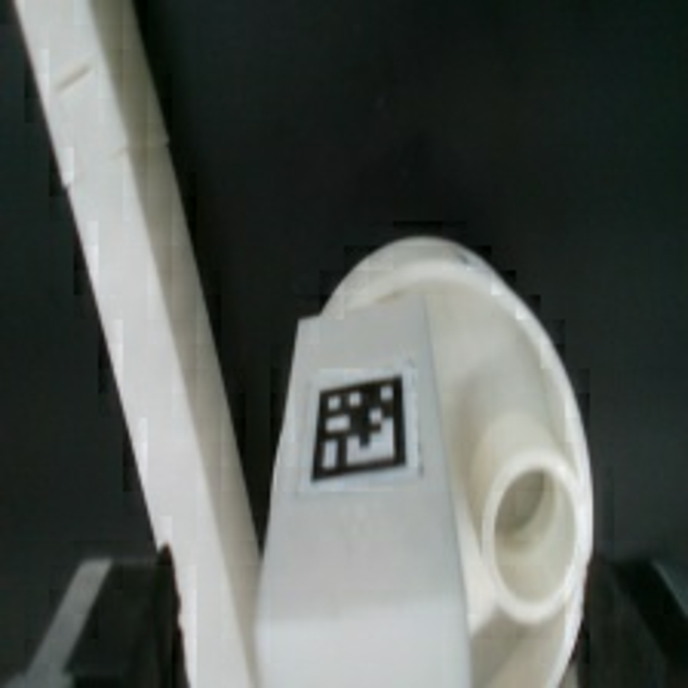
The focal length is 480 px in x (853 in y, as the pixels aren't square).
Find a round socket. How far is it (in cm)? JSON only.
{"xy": [529, 523], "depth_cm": 17.0}
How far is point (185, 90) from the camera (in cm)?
17.0
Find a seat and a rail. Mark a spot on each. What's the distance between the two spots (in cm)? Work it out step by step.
Seat: pixel (416, 370), depth ≈ 11.4 cm
Rail: pixel (139, 339), depth ≈ 15.0 cm
Gap across the image ≈ 8.0 cm
Depth gap = 15.0 − 11.4 = 3.6 cm
Distance = √(gap across the image² + depth gap²) = √(8.0² + 3.6²) = 8.8 cm
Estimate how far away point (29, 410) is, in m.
0.189
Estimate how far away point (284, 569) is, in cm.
8.5
